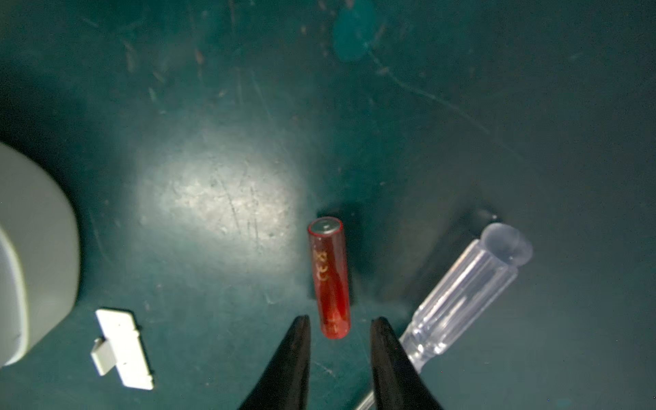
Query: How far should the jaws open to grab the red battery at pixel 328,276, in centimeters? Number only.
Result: 1.4
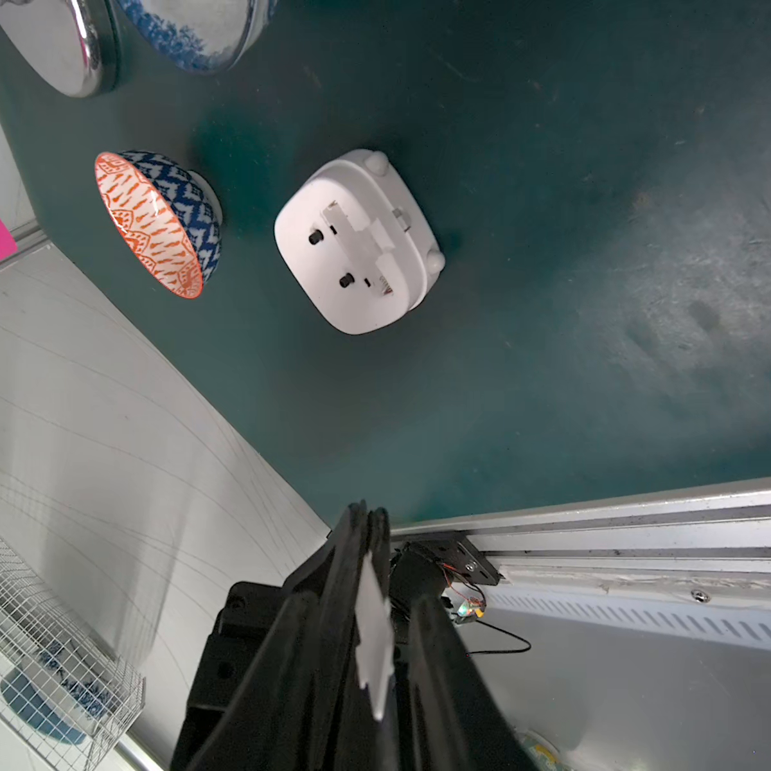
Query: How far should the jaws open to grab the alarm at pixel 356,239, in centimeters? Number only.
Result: 8.7
